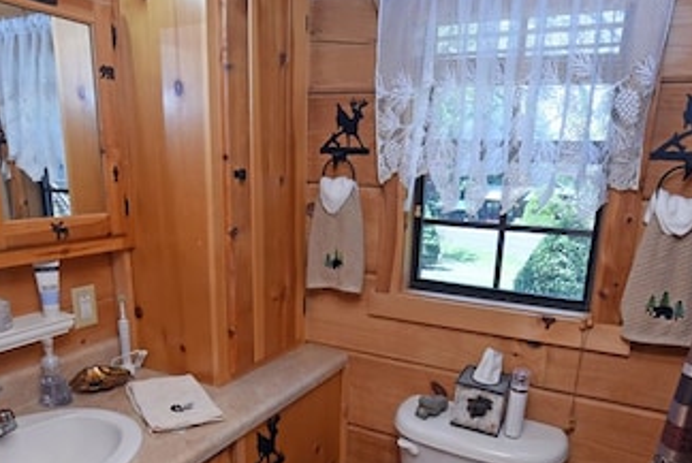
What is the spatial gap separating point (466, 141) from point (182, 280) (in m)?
0.89

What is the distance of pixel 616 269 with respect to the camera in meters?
1.41

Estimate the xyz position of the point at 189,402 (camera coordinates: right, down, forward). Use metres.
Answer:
(-0.42, 0.46, 1.37)

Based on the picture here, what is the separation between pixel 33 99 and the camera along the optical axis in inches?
53.3

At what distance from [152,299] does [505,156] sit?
1.10 metres

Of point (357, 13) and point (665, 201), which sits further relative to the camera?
point (357, 13)

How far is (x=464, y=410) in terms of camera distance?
143cm

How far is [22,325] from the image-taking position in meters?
1.35

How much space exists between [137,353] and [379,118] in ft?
3.33

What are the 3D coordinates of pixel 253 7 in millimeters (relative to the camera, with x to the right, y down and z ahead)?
(-247, -581, 1545)

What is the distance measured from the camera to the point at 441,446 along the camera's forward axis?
139 cm

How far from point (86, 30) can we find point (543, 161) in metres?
1.22

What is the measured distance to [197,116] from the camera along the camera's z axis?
1.45 m

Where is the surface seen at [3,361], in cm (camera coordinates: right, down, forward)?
(-88, 34, 134)

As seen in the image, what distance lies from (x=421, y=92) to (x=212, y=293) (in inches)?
32.0

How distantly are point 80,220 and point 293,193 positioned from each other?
2.07 feet

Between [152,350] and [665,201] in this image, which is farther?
[152,350]

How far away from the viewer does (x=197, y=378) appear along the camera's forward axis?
1537 mm

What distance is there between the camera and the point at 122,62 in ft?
5.06

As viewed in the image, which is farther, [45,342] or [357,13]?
[357,13]

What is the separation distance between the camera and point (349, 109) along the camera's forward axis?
5.69ft
